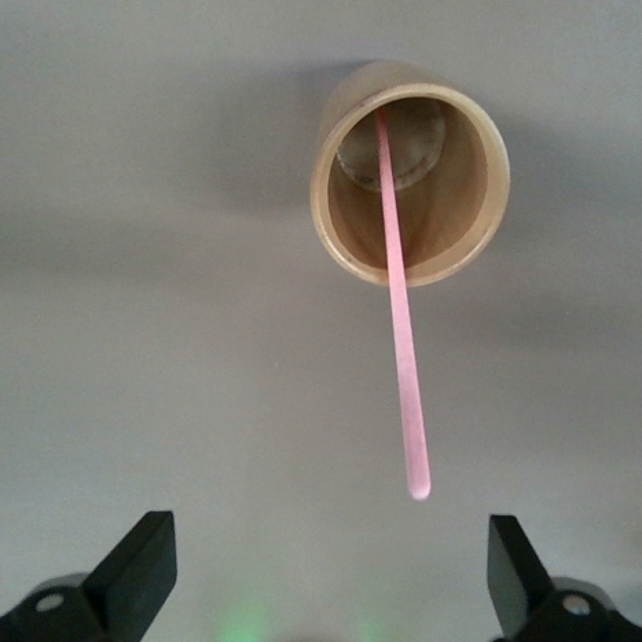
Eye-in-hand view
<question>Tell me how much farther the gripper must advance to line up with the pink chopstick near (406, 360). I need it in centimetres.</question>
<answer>About 4.8 centimetres.</answer>
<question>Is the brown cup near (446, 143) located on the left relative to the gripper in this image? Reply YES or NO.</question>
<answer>NO</answer>
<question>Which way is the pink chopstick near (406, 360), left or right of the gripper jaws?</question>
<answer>Right!</answer>
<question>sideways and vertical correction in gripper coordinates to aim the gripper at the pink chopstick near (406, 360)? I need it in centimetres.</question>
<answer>Go 2.5 centimetres right and 4.3 centimetres up.</answer>
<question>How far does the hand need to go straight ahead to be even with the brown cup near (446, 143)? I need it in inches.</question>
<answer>Looks like 6.5 inches.</answer>
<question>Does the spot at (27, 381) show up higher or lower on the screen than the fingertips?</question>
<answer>The spot at (27, 381) is higher in the 2D image.</answer>
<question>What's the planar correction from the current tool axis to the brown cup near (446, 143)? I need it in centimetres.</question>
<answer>You'd move 5.6 centimetres right and 15.2 centimetres up.</answer>
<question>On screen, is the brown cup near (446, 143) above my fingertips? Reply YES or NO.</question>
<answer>YES.</answer>
